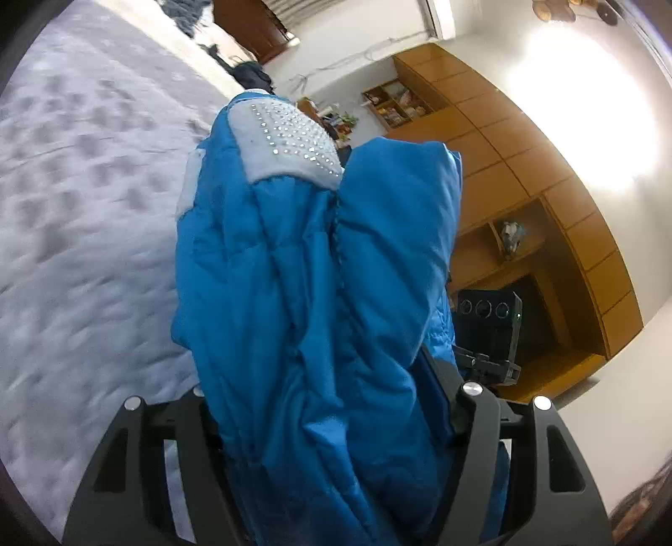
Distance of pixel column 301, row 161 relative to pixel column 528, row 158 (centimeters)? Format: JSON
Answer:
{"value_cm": 219.8}
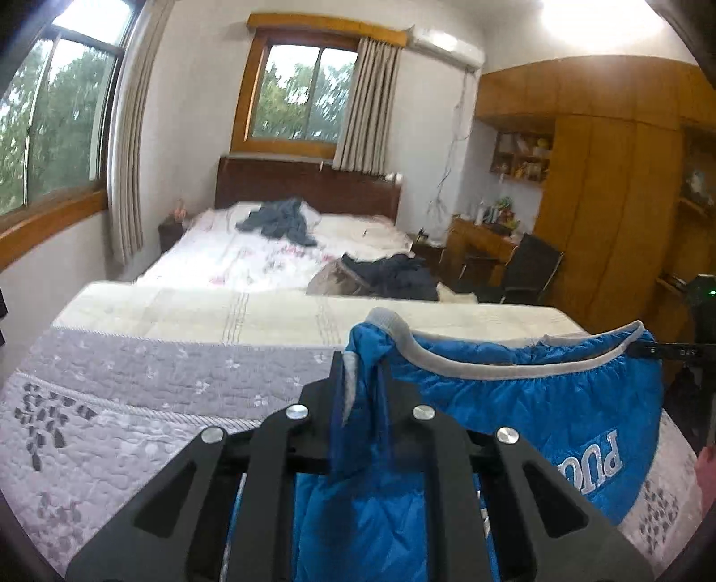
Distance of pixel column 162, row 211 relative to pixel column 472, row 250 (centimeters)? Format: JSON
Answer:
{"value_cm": 308.7}
